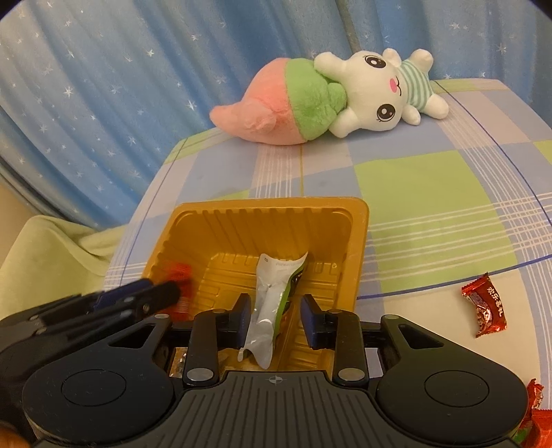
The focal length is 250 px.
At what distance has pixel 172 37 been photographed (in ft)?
1.348

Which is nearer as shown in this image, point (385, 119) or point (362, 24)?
point (385, 119)

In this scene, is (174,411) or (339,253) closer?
(174,411)

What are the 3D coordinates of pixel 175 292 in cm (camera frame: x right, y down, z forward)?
(-7.1, 3.8, 17.1)

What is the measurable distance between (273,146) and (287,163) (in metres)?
0.062

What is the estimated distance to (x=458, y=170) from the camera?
0.246m

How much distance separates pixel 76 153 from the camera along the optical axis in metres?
0.713

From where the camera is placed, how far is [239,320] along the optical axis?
3.89 inches

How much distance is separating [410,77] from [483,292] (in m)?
0.300

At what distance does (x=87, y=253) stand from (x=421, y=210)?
122.9 cm

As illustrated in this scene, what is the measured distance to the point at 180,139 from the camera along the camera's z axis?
0.649 m

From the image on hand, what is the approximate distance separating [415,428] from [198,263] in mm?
286

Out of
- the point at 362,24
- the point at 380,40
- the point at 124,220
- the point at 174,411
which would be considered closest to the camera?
the point at 174,411

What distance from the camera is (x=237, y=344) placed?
91 millimetres

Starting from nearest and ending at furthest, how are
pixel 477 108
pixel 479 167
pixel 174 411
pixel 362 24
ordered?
pixel 174 411 → pixel 479 167 → pixel 477 108 → pixel 362 24

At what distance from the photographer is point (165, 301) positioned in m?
0.157

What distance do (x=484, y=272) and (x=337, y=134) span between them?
26.3 centimetres

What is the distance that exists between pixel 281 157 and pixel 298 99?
10.4 centimetres

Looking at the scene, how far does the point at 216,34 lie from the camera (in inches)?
16.54

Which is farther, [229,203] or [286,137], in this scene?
[286,137]

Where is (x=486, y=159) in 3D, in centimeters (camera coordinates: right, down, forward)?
(26.9, -10.1, 23.5)

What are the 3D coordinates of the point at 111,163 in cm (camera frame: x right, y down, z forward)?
(-53.9, -24.9, 70.3)

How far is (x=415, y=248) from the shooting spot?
0.222 m
